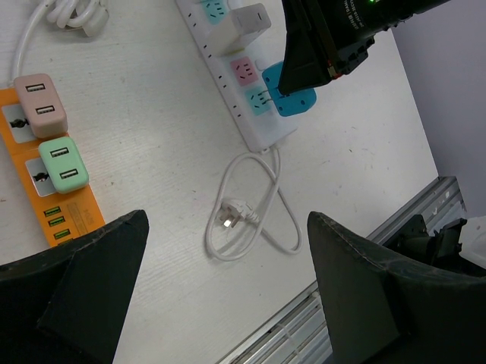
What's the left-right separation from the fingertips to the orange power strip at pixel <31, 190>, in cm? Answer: left 17.3 cm
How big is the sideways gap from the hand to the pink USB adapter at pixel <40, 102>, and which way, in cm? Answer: left 14.6 cm
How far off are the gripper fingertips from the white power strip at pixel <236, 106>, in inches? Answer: 10.5 in
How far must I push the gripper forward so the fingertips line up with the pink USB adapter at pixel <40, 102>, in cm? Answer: 10.9 cm
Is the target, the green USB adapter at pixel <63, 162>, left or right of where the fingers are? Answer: left
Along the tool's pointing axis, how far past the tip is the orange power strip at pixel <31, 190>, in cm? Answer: 7.4 cm
